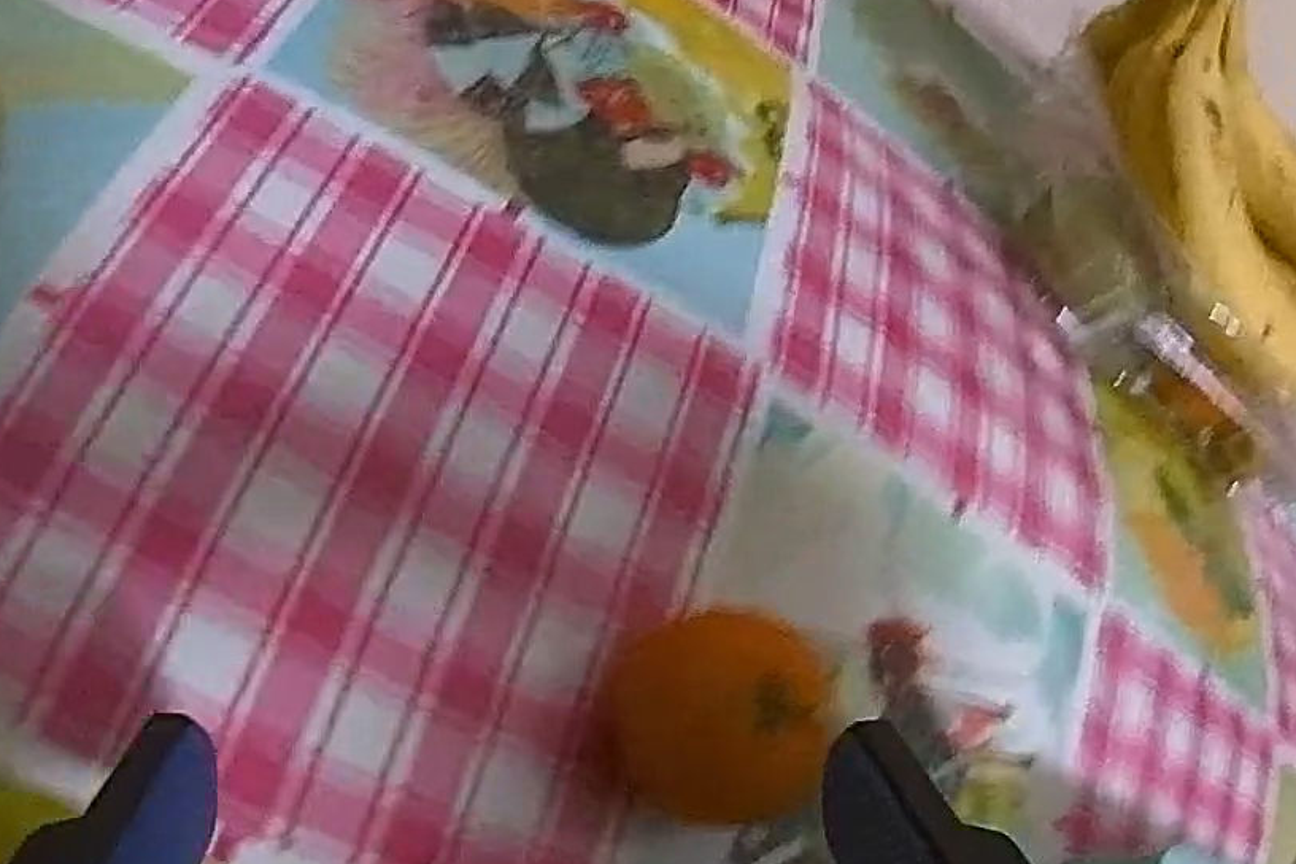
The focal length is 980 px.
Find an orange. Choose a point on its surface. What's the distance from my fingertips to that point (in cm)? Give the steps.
Where the fingertips would meet: at (511, 715), depth ≈ 13.1 cm
Orange: at (721, 702), depth ≈ 14.0 cm
Ahead = object depth − fingertip depth = 14.0 − 13.1 = 0.9 cm
Right of the fingertips ≈ 3.1 cm
Down from the fingertips ≈ 0.1 cm
Total distance = √(ahead² + right² + down²) = √(0.9² + 3.1² + 0.1²) = 3.2 cm
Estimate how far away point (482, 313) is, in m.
0.180
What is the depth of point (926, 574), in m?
0.205
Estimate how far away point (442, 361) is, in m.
0.173
